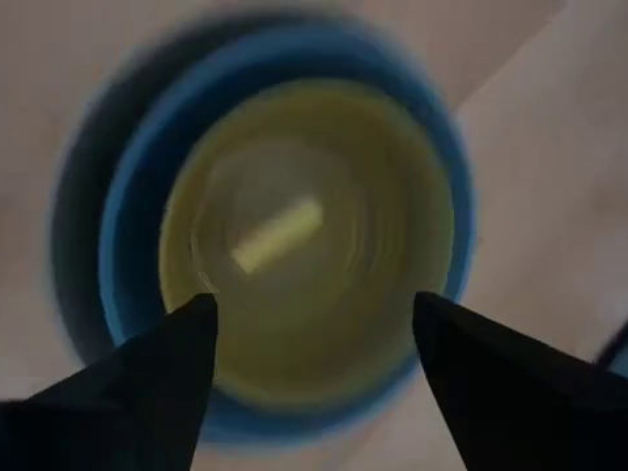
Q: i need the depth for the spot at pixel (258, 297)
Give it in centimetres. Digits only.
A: 19.9
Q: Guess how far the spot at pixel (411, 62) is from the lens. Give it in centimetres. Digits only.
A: 25.6
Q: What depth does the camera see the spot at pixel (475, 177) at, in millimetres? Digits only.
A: 287
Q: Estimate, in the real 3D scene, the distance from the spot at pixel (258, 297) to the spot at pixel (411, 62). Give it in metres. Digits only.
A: 0.166
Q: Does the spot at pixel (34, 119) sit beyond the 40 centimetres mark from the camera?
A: No
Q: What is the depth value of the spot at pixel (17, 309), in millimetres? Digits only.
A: 190
